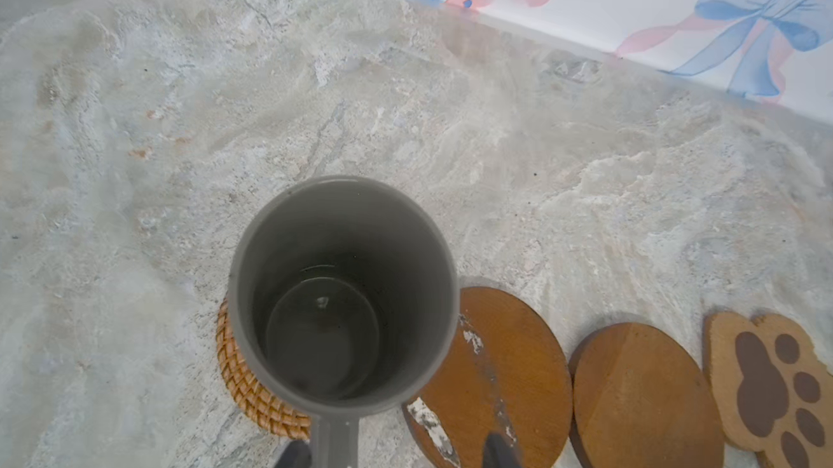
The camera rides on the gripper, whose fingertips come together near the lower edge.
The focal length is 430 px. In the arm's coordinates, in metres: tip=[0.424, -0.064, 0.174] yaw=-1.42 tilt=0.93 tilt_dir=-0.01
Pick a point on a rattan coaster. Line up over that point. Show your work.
Rattan coaster: at (282, 424)
Spot straight below the gripper: (352, 456)
Gap right in the picture ≈ -0.024 m
Gap up in the picture ≈ 0.011 m
Picture right, in the arm's axes = (cos(yaw), sin(yaw)) = (cos(-1.42), sin(-1.42)) = (0.150, -0.989)
Picture up, in the arm's axes = (-sin(yaw), cos(yaw)) = (0.989, 0.150)
Move = gap right · picture right + gap up · picture up = -0.024 · (0.150, -0.989) + 0.011 · (0.989, 0.150) = (0.007, 0.025) m
Goal = tip + move = (0.424, -0.064) + (0.007, 0.025) = (0.431, -0.039) m
Distance to move = √(0.007² + 0.025²) = 0.026 m
Lined up already (within 0.02 m)? 0.026 ≥ 0.02, so no
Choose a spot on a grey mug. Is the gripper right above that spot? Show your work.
Grey mug: at (324, 303)
Spot straight below the gripper: (352, 456)
Gap right in the picture ≈ -0.004 m
Gap up in the picture ≈ 0.073 m
Picture right, in the arm's axes = (cos(yaw), sin(yaw)) = (cos(-1.42), sin(-1.42)) = (0.150, -0.989)
Picture up, in the arm's axes = (-sin(yaw), cos(yaw)) = (0.989, 0.150)
Move = gap right · picture right + gap up · picture up = -0.004 · (0.150, -0.989) + 0.073 · (0.989, 0.150) = (0.072, 0.015) m
Goal = tip + move = (0.424, -0.064) + (0.072, 0.015) = (0.496, -0.049) m
Distance to move = √(0.072² + 0.015²) = 0.074 m
Lined up (within 0.02 m)? 0.074 ≥ 0.02, so no
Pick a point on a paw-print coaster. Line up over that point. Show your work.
Paw-print coaster: at (782, 403)
Spot straight below the gripper: (352, 456)
Gap right in the picture ≈ 0.320 m
Gap up in the picture ≈ 0.022 m
Picture right, in the arm's axes = (cos(yaw), sin(yaw)) = (cos(-1.42), sin(-1.42)) = (0.150, -0.989)
Picture up, in the arm's axes = (-sin(yaw), cos(yaw)) = (0.989, 0.150)
Move = gap right · picture right + gap up · picture up = 0.320 · (0.150, -0.989) + 0.022 · (0.989, 0.150) = (0.070, -0.313) m
Goal = tip + move = (0.424, -0.064) + (0.070, -0.313) = (0.494, -0.377) m
Distance to move = √(0.070² + (-0.313)²) = 0.321 m
Lined up already (within 0.02 m)? 0.321 ≥ 0.02, so no
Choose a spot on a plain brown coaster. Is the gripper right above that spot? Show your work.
Plain brown coaster: at (650, 440)
Spot straight below the gripper: (352, 456)
Gap right in the picture ≈ 0.200 m
Gap up in the picture ≈ 0.001 m
Picture right, in the arm's axes = (cos(yaw), sin(yaw)) = (cos(-1.42), sin(-1.42)) = (0.150, -0.989)
Picture up, in the arm's axes = (-sin(yaw), cos(yaw)) = (0.989, 0.150)
Move = gap right · picture right + gap up · picture up = 0.200 · (0.150, -0.989) + 0.001 · (0.989, 0.150) = (0.031, -0.198) m
Goal = tip + move = (0.424, -0.064) + (0.031, -0.198) = (0.455, -0.262) m
Distance to move = √(0.031² + (-0.198)²) = 0.200 m
Lined up (within 0.02 m)? 0.200 ≥ 0.02, so no
